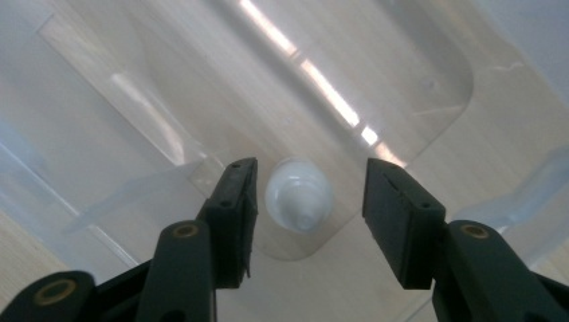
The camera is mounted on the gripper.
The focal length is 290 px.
Depth estimate for the spot at pixel 54,244, please.
=> It's 18.6 centimeters away.
For the log: distance between the spot at pixel 518,264 and the spot at pixel 309,98?
=> Estimated: 13.9 centimeters.
Give me the depth of the spot at pixel 469,19.
=> About 17.7 centimeters from the camera.
How far back from the lens is the spot at pixel 220,248?
=> That's 7.5 centimeters.
